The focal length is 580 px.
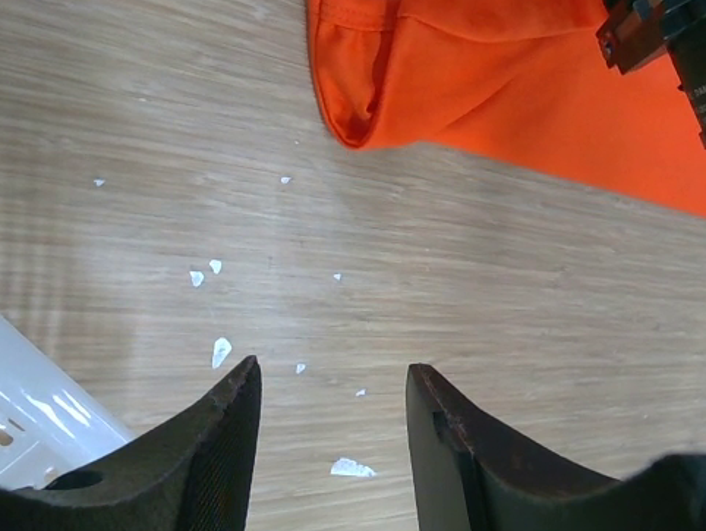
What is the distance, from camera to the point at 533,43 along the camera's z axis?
0.30m

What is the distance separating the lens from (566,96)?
1.089 feet

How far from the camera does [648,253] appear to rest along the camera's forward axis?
431mm

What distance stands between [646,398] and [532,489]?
503 millimetres

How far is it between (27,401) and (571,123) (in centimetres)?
31.5

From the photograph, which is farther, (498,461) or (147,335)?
(147,335)

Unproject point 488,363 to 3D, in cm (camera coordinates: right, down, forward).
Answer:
(9.1, 6.5, 38.3)

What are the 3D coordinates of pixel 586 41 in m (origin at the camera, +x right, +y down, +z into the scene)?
(0.130, -0.124, 0.324)

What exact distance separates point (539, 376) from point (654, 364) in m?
0.14

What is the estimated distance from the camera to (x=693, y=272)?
18.52 inches

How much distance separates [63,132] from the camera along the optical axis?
0.22 m

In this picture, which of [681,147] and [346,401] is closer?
[346,401]

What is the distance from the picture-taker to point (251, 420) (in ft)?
0.41

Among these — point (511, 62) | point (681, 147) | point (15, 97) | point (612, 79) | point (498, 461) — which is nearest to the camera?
point (498, 461)

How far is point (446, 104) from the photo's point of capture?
28.2 centimetres

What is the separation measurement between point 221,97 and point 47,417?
15.3cm

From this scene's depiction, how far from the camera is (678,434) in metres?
0.55

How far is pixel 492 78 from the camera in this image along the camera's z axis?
291 millimetres

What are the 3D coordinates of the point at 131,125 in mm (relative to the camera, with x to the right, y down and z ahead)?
(-90, -56, 234)

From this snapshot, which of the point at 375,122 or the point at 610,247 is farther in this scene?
the point at 610,247

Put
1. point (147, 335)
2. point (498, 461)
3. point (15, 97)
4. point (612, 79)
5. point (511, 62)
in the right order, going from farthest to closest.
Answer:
1. point (612, 79)
2. point (511, 62)
3. point (147, 335)
4. point (15, 97)
5. point (498, 461)

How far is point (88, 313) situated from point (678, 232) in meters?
0.42

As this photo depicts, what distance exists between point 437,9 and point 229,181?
0.393ft
